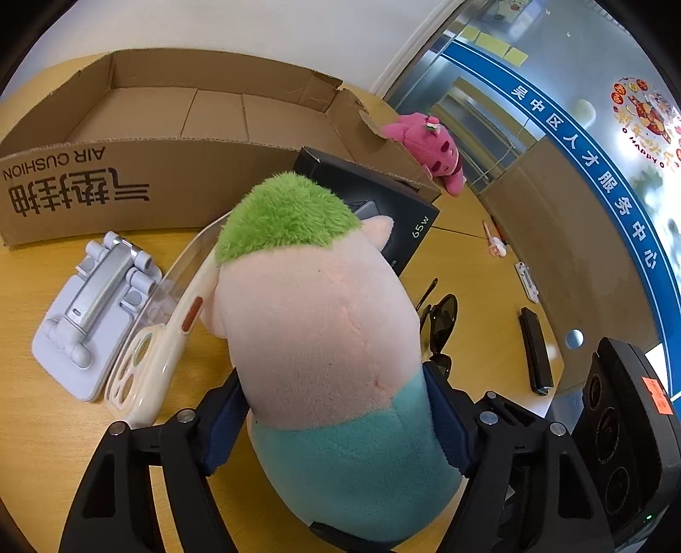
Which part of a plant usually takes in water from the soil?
The roots usually take in water from the soil.
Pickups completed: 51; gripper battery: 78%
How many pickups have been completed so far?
51 pickups have been completed so far.
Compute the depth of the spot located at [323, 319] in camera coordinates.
91 millimeters
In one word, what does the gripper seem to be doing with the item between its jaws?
Grasping
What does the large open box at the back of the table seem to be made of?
It seems to be made of brown corrugated cardboard.
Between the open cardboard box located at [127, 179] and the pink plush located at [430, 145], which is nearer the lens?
The open cardboard box
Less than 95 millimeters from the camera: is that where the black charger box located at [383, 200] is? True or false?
False
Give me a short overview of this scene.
A black gripper is holding a soft toy with a fuzzy green top and a teal lower half above a wooden-looking table. Around it are an open cardboard box, a black box marked 65W, a pair of sunglasses and a few other small items. A glass panel with a blue strip of white Chinese writing is on the right.
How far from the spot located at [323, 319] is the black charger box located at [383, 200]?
107 millimeters
